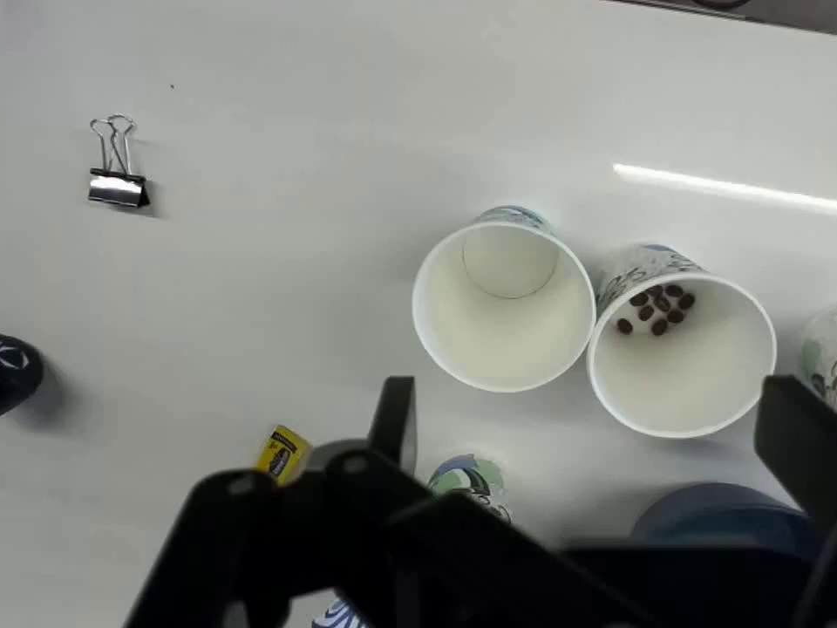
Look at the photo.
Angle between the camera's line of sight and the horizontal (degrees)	66
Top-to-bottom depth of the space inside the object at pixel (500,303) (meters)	0.108
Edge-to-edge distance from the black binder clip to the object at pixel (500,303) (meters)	0.194
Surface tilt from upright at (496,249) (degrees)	89
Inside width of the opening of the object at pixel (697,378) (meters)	0.082
